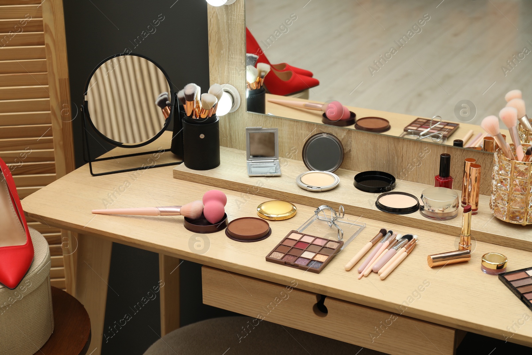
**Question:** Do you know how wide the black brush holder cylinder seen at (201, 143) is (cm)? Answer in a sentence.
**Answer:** To fit around the black brush holder cylinder seen at (201, 143), the fingers should spread 6.5cm.

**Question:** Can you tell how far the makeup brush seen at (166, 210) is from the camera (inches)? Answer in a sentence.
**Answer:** The estimated depth of the makeup brush seen at (166, 210) from the camera is 55.0in.

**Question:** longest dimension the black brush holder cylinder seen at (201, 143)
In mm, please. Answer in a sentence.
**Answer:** Lengthwise, the black brush holder cylinder seen at (201, 143) comes in at around 91mm.

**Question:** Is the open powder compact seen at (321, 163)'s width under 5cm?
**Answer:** no

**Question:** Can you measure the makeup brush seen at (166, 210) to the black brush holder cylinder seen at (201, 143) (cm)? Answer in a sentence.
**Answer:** Taking depth into account, the makeup brush seen at (166, 210) and the black brush holder cylinder seen at (201, 143) are 16.7cm apart.

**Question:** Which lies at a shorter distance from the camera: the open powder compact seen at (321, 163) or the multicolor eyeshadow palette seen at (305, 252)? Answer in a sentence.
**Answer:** Of the two, the open powder compact seen at (321, 163) and the multicolor eyeshadow palette seen at (305, 252), the one nearest the camera is the multicolor eyeshadow palette.

